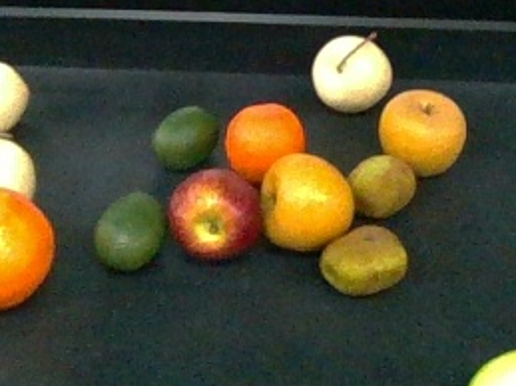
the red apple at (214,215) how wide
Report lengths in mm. I'd say 81 mm.
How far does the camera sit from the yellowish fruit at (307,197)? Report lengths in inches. About 27.0 in from the camera.
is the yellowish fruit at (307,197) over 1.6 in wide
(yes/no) yes
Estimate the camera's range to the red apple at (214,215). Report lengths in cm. It's 68.9 cm away.
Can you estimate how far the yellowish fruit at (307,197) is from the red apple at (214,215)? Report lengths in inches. I'd say 3.2 in.
